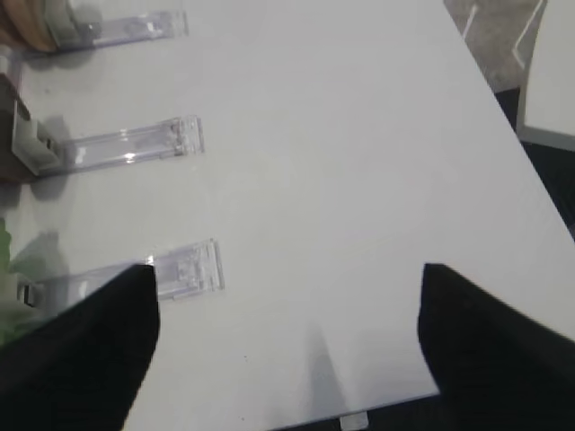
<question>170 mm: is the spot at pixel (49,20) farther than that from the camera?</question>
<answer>Yes.</answer>
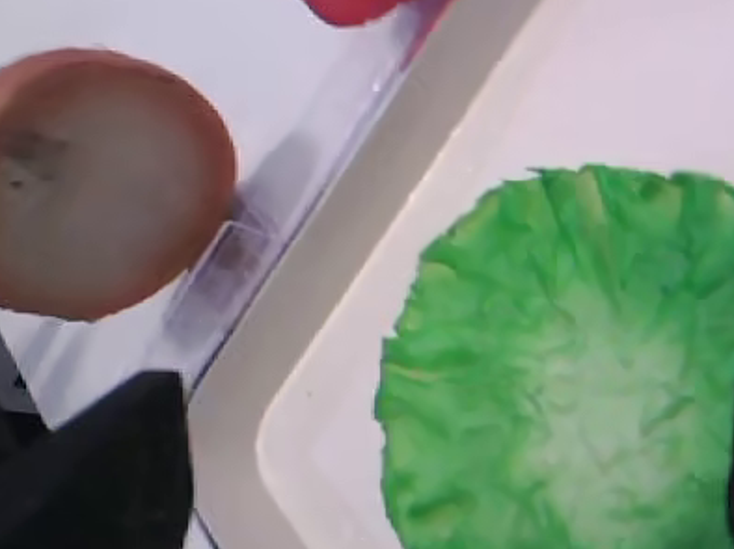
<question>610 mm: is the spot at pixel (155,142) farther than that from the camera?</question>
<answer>No.</answer>
